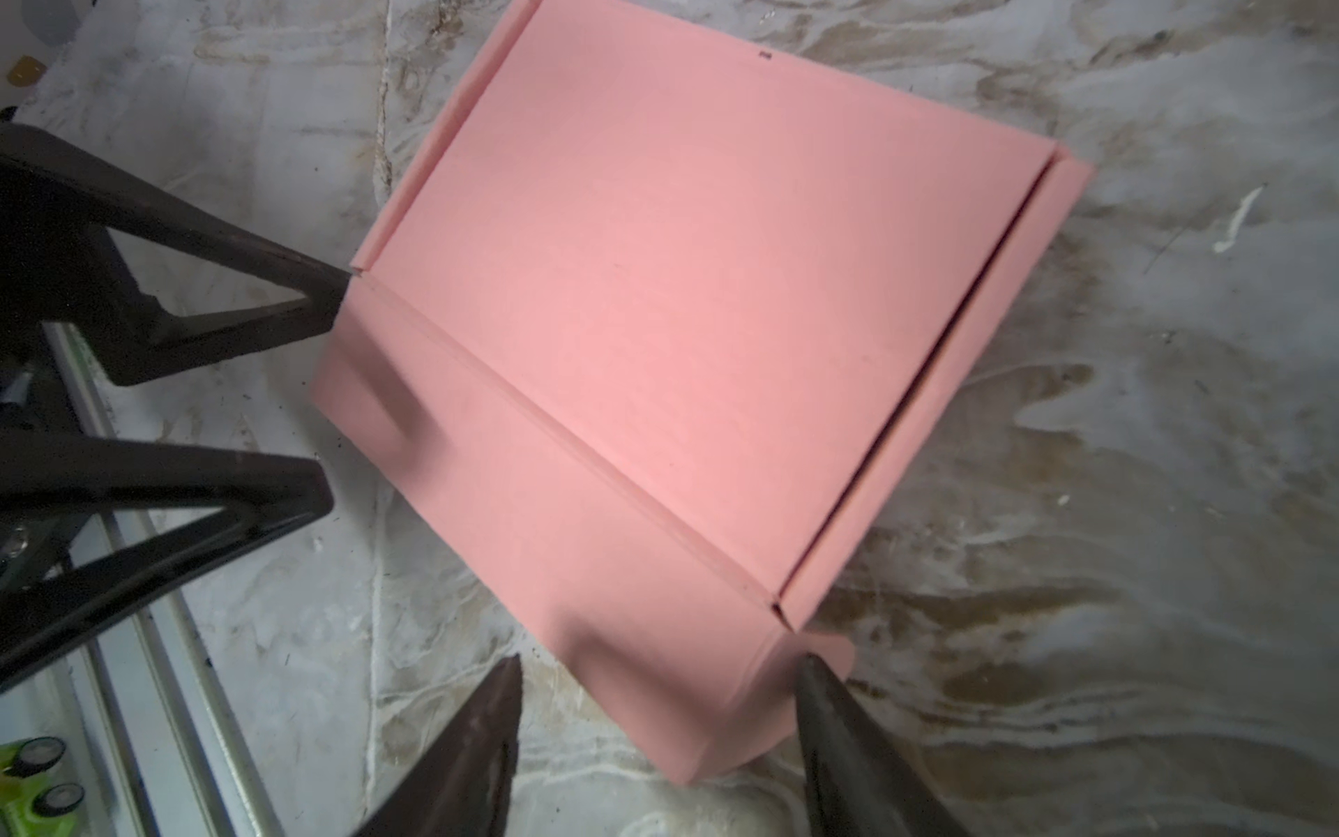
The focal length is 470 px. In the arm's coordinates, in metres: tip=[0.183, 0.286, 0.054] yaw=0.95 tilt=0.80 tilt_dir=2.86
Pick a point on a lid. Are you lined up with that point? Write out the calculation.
Lid: pixel (689, 290)
Going straight down, the gripper lands at: (654, 680)
Gap right in the picture: about 0.011 m
Gap up in the picture: about 0.078 m
Picture right, in the arm's axes = (cos(yaw), sin(yaw)) = (cos(0.95), sin(0.95)) = (0.582, 0.813)
Picture up, in the arm's axes = (-sin(yaw), cos(yaw)) = (-0.813, 0.582)
Move = gap right * picture right + gap up * picture up = 0.011 * (0.582, 0.813) + 0.078 * (-0.813, 0.582) = (-0.057, 0.054) m
Target = tip + move = (0.183, 0.286) + (-0.057, 0.054) = (0.126, 0.340) m
Distance to move = sqrt((-0.057)^2 + 0.054^2) = 0.079 m
Lined up (within 0.02 m)? 0.079 >= 0.02, so no
